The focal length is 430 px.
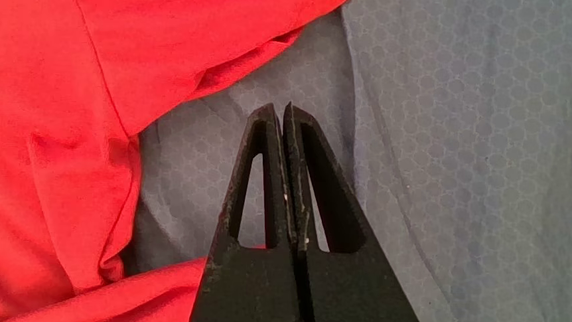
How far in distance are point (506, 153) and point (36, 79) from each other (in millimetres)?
231

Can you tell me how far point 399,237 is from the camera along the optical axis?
0.22m

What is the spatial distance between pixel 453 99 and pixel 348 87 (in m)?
0.05

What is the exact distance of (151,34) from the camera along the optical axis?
19.5 centimetres

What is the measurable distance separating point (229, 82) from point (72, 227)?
0.331ft

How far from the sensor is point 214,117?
21.9 centimetres

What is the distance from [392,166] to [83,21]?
0.17m

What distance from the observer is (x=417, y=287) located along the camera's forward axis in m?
0.22

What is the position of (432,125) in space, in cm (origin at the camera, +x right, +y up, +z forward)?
(7.1, 1.8, 21.6)

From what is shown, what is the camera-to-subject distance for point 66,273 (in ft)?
0.65

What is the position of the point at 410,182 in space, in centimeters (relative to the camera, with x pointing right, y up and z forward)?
(6.0, -1.0, 21.8)

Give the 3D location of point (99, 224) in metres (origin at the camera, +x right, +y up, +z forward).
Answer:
(-0.089, -0.030, 0.198)

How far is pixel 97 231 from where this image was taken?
0.20 m

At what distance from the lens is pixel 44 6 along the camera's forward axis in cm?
19.2

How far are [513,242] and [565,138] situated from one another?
0.185 feet

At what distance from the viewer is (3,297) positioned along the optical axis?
0.20 metres

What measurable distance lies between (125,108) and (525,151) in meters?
0.19

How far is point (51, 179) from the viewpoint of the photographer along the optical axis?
0.630 feet
